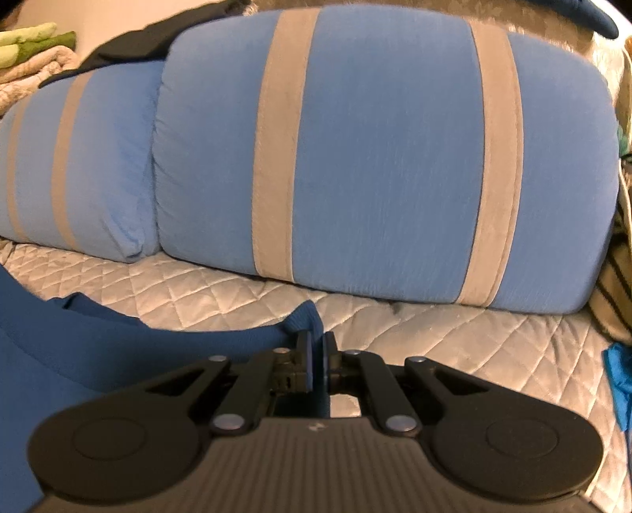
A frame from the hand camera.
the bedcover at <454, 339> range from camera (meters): 0.236
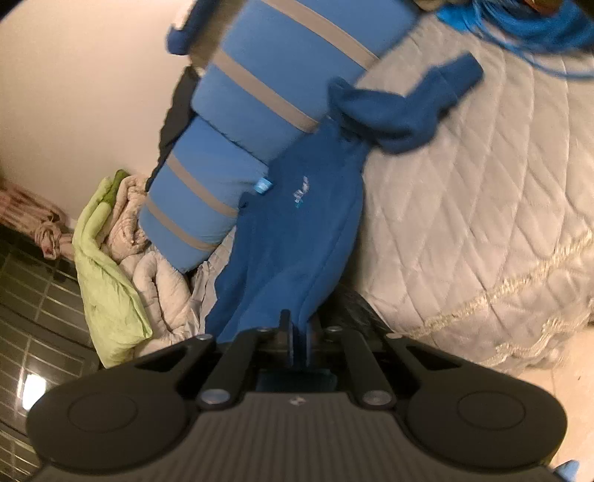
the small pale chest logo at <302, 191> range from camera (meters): 0.571
